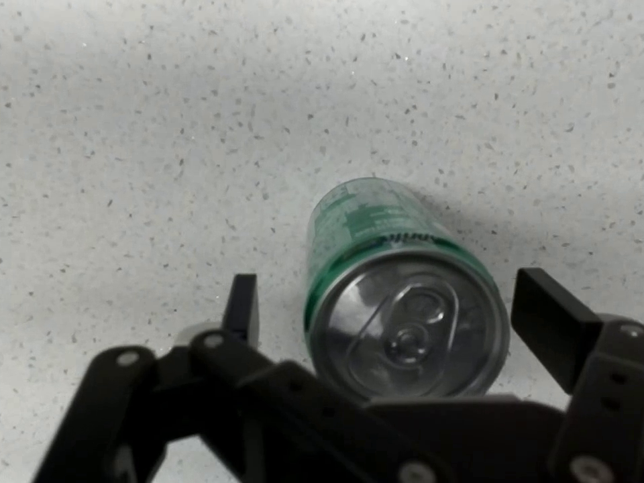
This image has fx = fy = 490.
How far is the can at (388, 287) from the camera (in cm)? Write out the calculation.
Physical size ~ 5.3 cm
Opposite edges: (308, 291), (494, 283)
Apparent size = sqrt((494 - 308)**2 + (291 - 283)**2) = 186 px
Distance from the camera = focal length * physical size / apparent size = 490 * 5.3 / 186 = 14.0 cm
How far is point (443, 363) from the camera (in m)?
0.145
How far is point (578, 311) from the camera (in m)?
0.130
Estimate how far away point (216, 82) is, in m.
0.210
